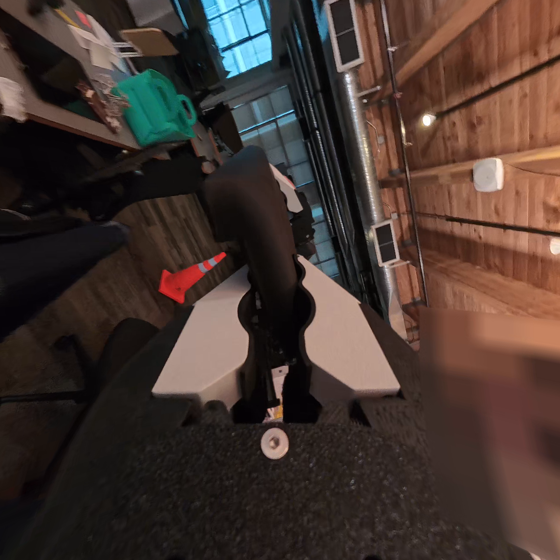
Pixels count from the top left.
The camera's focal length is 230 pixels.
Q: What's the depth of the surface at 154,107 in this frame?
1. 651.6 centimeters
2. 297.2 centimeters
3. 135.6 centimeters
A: 3. 135.6 centimeters
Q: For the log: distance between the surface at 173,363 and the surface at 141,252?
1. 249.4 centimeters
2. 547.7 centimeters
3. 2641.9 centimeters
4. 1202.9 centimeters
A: 1. 249.4 centimeters
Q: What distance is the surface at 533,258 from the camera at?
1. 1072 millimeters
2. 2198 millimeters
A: 2. 2198 millimeters
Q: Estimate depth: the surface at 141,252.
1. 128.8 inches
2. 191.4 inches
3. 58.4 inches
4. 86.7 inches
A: 4. 86.7 inches
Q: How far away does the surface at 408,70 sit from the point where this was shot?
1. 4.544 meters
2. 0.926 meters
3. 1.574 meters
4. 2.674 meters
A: 4. 2.674 meters
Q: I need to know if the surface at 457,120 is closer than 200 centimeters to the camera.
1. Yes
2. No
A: 2. No
